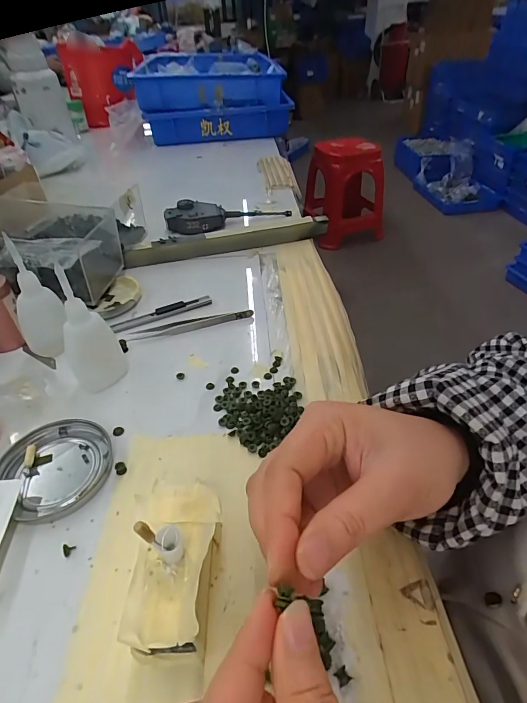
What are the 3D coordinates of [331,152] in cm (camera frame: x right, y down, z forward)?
(33.0, -95.8, 190.3)

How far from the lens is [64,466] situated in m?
0.288

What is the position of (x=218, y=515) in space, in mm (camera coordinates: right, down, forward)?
(-25, 92, 221)

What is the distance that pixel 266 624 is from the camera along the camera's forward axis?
0.451 ft

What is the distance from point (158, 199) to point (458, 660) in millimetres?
1086

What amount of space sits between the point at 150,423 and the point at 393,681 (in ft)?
0.734

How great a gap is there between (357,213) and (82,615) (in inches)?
90.31

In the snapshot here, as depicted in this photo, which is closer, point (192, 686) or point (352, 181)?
point (192, 686)

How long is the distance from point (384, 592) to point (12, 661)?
19.8 cm

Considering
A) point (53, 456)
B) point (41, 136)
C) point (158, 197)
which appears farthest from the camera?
point (158, 197)

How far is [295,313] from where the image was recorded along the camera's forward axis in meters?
0.412

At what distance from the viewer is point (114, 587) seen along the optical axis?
0.226 meters

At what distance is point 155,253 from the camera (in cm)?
50.6

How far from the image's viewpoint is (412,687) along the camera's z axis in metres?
0.188

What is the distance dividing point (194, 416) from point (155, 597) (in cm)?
14.4

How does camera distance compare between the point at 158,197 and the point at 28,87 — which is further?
the point at 158,197

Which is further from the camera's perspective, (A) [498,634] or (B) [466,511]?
(A) [498,634]

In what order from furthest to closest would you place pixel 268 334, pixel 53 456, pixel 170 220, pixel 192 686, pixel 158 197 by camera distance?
pixel 158 197
pixel 170 220
pixel 268 334
pixel 53 456
pixel 192 686

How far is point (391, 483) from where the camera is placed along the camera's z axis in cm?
17.5

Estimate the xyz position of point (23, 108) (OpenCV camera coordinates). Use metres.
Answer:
(-0.522, -0.528, 0.859)

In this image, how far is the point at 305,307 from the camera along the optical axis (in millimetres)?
424

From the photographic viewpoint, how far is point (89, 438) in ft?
0.994

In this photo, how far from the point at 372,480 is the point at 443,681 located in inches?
4.25
